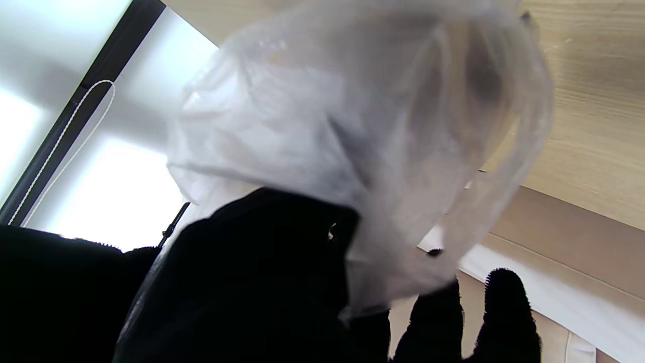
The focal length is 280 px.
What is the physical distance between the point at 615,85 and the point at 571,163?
12.6cm

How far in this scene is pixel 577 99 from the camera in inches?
8.17

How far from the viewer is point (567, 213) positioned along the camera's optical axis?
1.348 feet

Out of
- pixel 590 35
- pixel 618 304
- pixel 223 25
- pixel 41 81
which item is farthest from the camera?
pixel 41 81

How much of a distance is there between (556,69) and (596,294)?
0.376m

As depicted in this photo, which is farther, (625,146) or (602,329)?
(602,329)

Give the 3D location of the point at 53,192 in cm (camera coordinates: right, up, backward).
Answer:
(-78.4, -2.8, -76.9)

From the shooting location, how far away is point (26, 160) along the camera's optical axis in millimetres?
694

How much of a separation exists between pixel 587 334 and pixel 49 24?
114.6 centimetres

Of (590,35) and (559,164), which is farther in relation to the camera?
(559,164)

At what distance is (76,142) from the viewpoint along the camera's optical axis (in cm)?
74.1

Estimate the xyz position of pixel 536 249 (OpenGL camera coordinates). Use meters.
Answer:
(0.327, -0.107, -0.433)

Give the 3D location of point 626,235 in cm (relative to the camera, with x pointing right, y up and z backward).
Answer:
(38.0, -6.8, -34.6)

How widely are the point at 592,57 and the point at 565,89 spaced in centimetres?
3.7

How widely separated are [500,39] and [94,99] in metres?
0.922

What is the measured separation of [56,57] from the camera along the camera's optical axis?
626mm

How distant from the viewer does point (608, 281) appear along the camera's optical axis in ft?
1.264

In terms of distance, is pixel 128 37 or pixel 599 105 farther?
pixel 128 37

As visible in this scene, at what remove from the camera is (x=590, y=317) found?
37.9cm

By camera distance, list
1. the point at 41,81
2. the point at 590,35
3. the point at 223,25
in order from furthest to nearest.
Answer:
the point at 41,81 → the point at 223,25 → the point at 590,35

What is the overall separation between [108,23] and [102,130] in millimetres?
283

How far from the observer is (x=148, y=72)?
768 millimetres

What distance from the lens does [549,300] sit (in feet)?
1.328
